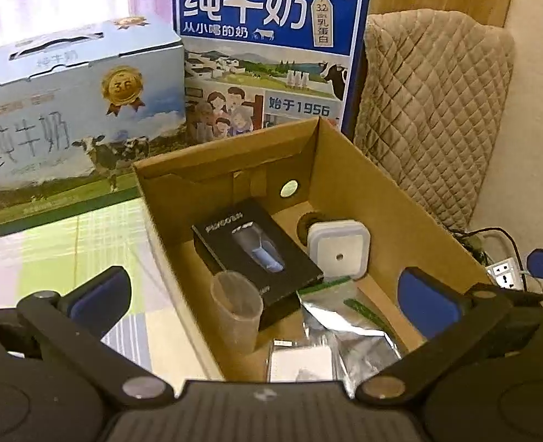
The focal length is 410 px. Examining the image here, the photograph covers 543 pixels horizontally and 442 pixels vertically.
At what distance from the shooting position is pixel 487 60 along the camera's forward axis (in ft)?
2.161

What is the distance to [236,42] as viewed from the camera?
17.48 inches

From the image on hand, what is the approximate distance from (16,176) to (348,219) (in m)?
0.383

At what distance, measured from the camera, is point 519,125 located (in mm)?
744

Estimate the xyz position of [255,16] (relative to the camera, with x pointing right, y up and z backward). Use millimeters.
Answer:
(-17, 228, -417)

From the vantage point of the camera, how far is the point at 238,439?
2.07 inches

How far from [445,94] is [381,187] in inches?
15.88

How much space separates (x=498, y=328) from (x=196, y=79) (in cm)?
47.7

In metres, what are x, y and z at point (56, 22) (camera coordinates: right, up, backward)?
(-0.709, 0.631, -1.092)

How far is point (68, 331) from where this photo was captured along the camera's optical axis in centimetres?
7.7

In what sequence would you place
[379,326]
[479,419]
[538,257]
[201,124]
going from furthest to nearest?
1. [201,124]
2. [379,326]
3. [538,257]
4. [479,419]

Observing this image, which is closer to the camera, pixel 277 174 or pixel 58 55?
pixel 58 55

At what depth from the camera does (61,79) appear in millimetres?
357

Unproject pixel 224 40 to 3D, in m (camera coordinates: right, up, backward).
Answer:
(-0.055, 0.210, -0.444)

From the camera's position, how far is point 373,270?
0.441 m

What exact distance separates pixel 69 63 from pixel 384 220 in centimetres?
35.5

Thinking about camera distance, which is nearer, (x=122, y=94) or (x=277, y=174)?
(x=122, y=94)

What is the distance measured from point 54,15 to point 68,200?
989 mm

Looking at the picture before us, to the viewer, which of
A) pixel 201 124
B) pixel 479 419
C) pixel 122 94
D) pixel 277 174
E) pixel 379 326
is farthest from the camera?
pixel 201 124

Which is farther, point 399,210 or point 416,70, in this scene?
point 416,70

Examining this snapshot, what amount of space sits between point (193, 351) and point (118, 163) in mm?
238

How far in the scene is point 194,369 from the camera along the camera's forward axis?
36.4 centimetres

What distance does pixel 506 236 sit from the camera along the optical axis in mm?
850
